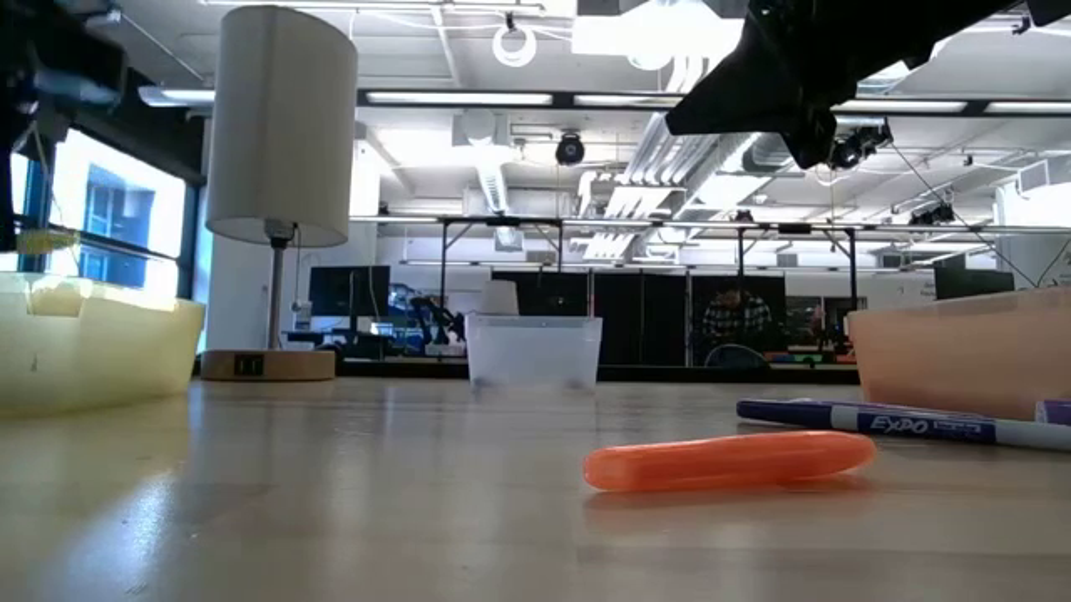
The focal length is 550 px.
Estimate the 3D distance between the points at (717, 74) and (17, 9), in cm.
39.6
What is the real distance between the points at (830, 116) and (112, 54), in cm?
45.3
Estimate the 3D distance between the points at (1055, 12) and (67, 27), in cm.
54.8
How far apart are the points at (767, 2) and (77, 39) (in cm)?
42.5
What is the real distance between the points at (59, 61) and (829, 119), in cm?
47.0
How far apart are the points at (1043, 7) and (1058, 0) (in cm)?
1.2
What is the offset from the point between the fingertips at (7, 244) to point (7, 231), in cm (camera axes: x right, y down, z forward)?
0.7, -0.7, -0.7
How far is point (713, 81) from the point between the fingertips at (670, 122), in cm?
3.5
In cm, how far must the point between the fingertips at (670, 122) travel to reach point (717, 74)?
3.8
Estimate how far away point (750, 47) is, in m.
0.320
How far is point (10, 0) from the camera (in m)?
0.299
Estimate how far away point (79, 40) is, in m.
0.317
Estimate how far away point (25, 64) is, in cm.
24.9
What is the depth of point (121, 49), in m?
0.332
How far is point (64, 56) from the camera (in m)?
0.312
